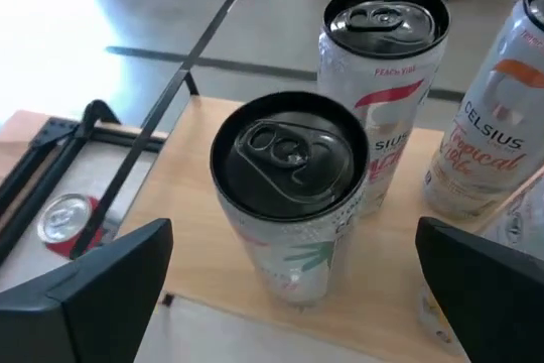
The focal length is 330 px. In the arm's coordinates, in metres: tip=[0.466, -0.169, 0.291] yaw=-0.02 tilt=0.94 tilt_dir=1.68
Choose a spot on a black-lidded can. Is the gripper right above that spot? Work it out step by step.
Black-lidded can: at (289, 197)
Where the gripper would land: (301, 237)
Offset right in the picture: about -0.002 m
Offset up in the picture: about 0.009 m
Picture right, in the arm's axes = (cos(yaw), sin(yaw)) = (cos(-0.02), sin(-0.02)) = (1.000, -0.020)
Picture up, in the arm's axes = (-sin(yaw), cos(yaw)) = (0.020, 1.000)
Move = offset right * picture right + offset up * picture up = -0.002 * (1.000, -0.020) + 0.009 * (0.020, 1.000) = (-0.002, 0.009) m
Goal = tip + move = (0.466, -0.169) + (-0.002, 0.009) = (0.464, -0.160) m
Length of the move = sqrt((-0.002)^2 + 0.009^2) = 0.009 m
Lined up (within 0.02 m)? 0.009 < 0.02, so yes
